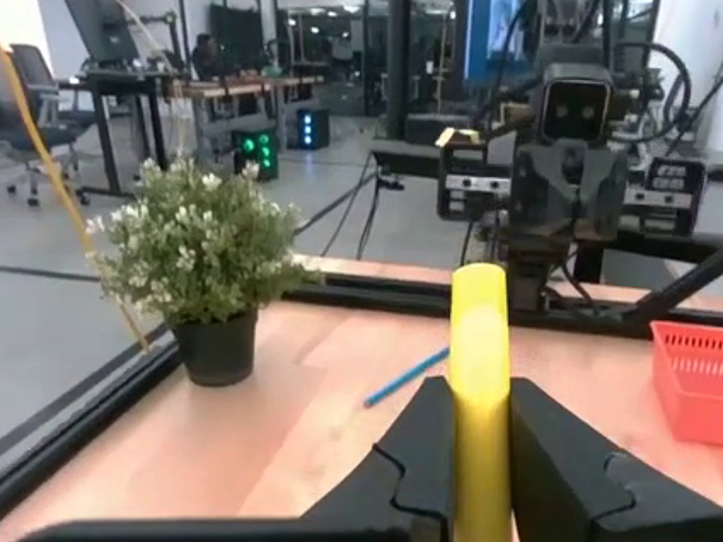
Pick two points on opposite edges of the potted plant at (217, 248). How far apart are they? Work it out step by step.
Real size ≈ 13.9 cm
Edges: (151, 312), (268, 200)
Apparent size = √((268 - 151)² + (312 - 200)²) = 162 px
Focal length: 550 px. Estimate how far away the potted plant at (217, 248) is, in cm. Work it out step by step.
Distance = focal length × real size / apparent size = 550 × 13.9 / 162 = 47.2 cm
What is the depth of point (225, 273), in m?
0.48
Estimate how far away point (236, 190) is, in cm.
48.9
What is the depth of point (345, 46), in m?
4.88
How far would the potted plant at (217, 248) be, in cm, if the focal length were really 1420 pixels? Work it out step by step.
Distance = focal length × real size / apparent size = 1420 × 13.9 / 162 = 121.8 cm
